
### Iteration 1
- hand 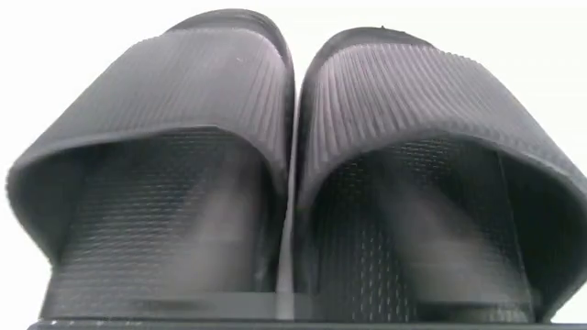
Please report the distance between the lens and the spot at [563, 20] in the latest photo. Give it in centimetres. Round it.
16 cm.

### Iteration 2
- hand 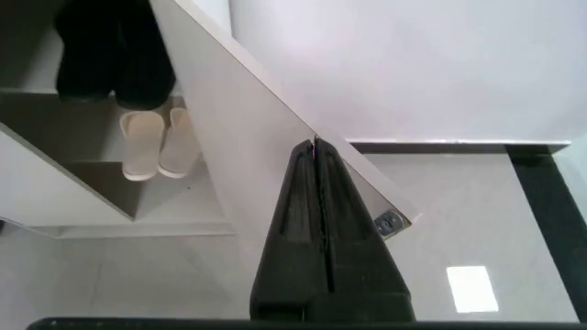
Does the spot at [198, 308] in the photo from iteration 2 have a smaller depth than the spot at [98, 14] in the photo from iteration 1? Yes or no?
No.
